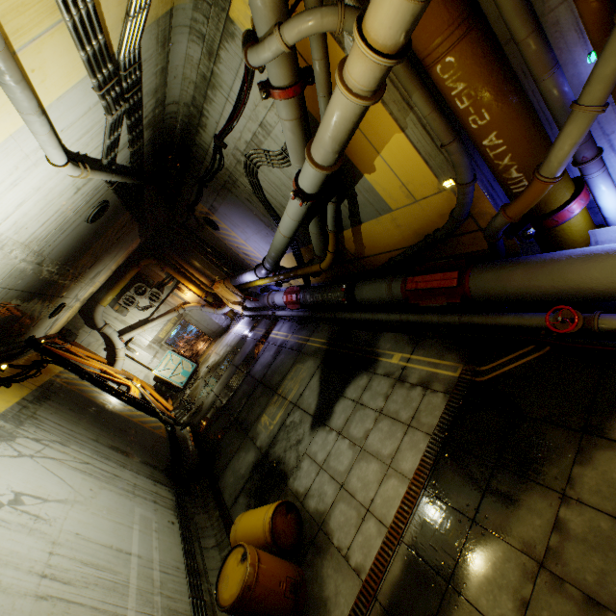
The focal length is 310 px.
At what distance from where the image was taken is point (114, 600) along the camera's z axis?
441 centimetres

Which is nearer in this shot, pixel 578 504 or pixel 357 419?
pixel 578 504

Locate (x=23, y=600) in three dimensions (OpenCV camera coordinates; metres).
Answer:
(-3.41, 3.50, 3.70)

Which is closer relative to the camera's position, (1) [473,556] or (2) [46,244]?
(1) [473,556]

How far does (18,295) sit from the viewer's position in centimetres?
834

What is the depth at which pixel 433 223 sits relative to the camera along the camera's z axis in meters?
6.37

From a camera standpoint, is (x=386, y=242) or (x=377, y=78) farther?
(x=386, y=242)

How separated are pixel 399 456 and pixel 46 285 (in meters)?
11.2

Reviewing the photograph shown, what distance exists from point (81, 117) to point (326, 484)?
7762mm

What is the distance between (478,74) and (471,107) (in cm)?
35

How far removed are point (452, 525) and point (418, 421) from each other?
1583mm

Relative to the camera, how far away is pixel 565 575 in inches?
118

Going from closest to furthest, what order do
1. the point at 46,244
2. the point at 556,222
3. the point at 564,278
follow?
the point at 564,278 < the point at 556,222 < the point at 46,244

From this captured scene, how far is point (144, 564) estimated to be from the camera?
5.38m

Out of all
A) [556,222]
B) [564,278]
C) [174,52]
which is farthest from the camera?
[174,52]

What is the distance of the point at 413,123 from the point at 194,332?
2633 centimetres

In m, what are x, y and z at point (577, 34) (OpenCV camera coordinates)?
(3.02, -3.06, 3.44)

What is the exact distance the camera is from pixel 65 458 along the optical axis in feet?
22.2

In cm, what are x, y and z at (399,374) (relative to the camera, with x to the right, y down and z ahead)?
(188, 137, 630)

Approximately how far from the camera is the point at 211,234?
594 inches

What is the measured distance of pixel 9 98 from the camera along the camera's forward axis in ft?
11.5

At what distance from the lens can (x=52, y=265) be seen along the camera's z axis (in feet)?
28.9

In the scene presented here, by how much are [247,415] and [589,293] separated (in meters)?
9.18
